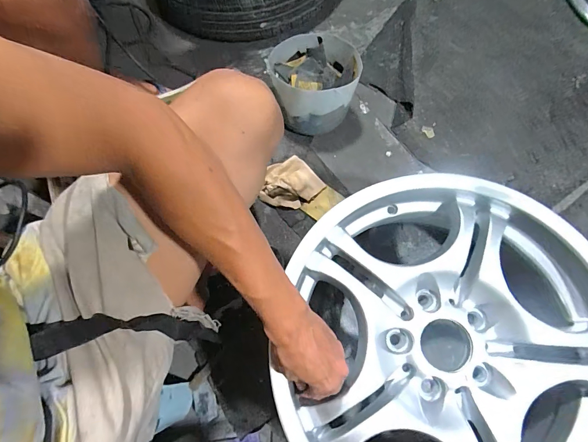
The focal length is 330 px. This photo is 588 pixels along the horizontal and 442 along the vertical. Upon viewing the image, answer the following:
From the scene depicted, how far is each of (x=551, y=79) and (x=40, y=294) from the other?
38.76 inches

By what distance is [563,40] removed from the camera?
2.496 feet

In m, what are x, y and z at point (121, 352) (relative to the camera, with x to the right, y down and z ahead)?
(-0.176, 0.133, 0.339)

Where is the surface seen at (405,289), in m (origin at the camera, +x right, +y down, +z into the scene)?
(0.155, 0.095, 0.465)

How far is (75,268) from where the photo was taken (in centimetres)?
33.0

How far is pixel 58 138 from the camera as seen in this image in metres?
0.202

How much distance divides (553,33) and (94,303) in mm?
1043

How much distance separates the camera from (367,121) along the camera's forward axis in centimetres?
74.5

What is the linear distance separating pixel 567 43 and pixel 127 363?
1.054 meters

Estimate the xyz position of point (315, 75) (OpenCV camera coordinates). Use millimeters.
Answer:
(44, -297, 670)

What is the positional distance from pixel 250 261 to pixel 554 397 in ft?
1.566

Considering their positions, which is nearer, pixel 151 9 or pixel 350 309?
pixel 350 309

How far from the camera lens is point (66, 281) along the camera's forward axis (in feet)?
1.081

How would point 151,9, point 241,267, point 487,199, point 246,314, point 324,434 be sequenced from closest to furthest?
point 241,267, point 324,434, point 487,199, point 246,314, point 151,9

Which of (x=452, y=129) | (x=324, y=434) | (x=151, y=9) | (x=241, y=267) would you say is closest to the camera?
(x=241, y=267)

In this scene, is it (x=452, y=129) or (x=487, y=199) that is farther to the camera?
(x=452, y=129)

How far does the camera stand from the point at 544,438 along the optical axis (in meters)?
0.453

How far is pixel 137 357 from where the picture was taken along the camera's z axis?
0.353 metres

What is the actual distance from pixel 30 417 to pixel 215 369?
403 mm

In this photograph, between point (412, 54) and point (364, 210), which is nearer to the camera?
point (364, 210)

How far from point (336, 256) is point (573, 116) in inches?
24.84

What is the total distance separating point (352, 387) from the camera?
1.378ft

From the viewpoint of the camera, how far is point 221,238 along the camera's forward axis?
0.290 meters
